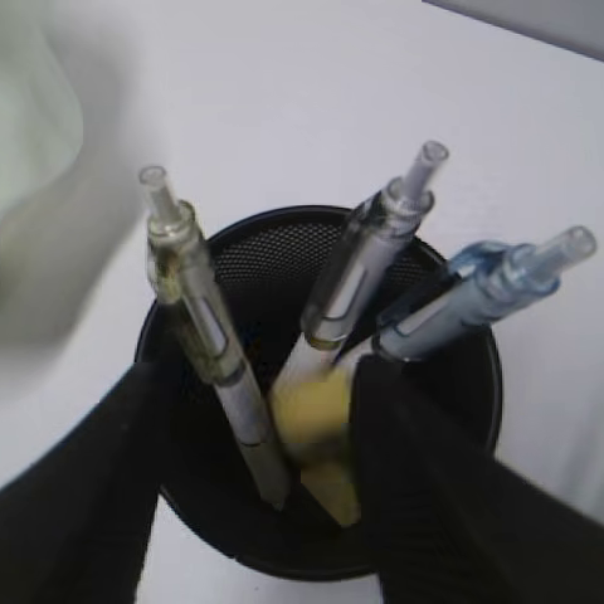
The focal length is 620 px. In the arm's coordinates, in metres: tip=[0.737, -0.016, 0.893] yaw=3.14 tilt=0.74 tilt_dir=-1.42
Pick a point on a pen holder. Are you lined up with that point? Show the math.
Pen holder: at (269, 257)
Going straight down, the gripper lands at: (277, 425)
Offset right in the image ≈ 0.000 m
Offset up in the image ≈ 0.043 m
Image right, in the arm's axes = (cos(yaw), sin(yaw)) = (cos(3.14), sin(3.14)) = (-1.000, 0.002)
Image up, in the arm's axes = (-sin(yaw), cos(yaw)) = (-0.002, -1.000)
Move = offset right · image right + offset up · image up = 0.000 · (-1.000, 0.002) + 0.043 · (-0.002, -1.000) = (0.000, -0.043) m
New position = tip + move = (0.737, -0.016) + (0.000, -0.043) = (0.737, -0.059) m
Distance to move = √(0.000² + (-0.043)²) = 0.043 m
Lined up (within 0.02 m)? 0.043 ≥ 0.02, so no
